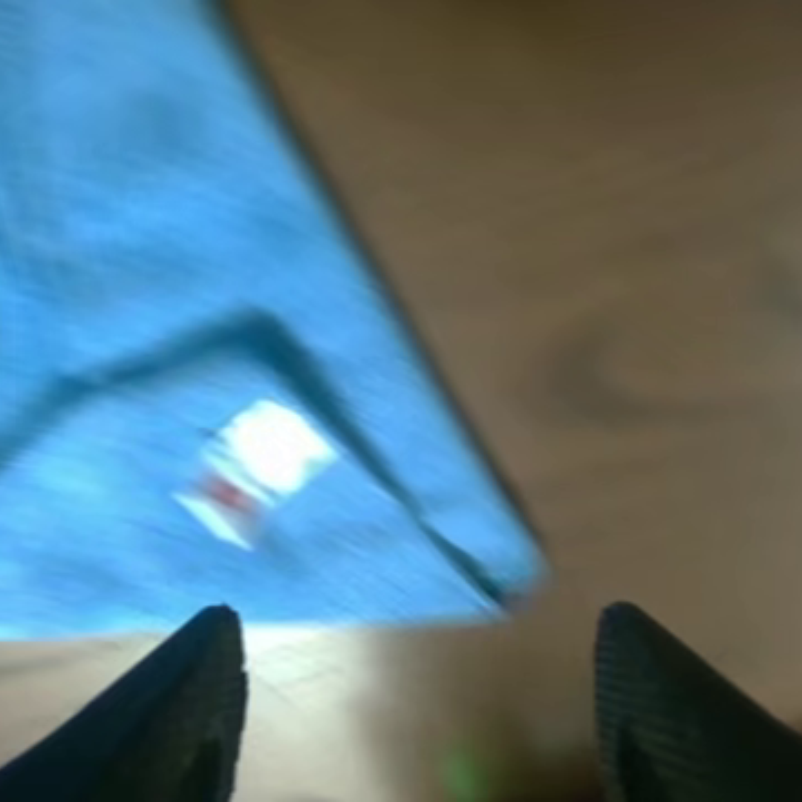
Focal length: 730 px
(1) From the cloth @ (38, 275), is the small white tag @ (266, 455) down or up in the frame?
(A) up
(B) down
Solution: B
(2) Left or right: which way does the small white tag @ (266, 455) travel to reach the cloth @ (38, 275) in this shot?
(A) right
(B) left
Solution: B
